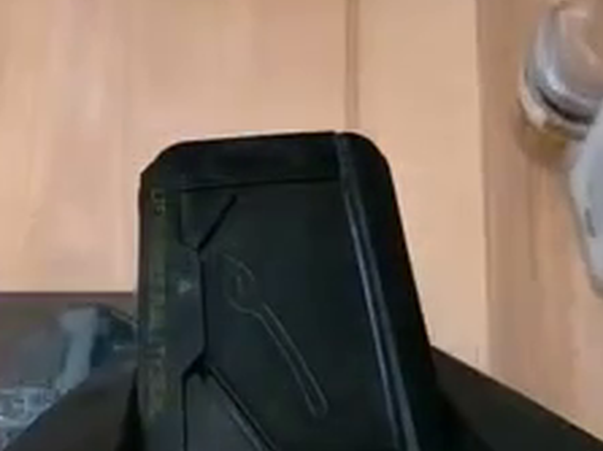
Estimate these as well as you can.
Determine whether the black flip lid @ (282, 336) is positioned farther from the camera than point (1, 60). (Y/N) N
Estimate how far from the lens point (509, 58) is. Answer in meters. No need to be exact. approx. 0.33 m
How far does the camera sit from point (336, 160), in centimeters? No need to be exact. approx. 10 cm
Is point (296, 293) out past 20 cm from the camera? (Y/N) N
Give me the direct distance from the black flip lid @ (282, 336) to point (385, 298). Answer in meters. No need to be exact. approx. 0.01 m
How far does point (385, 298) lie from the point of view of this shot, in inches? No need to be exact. approx. 4 in
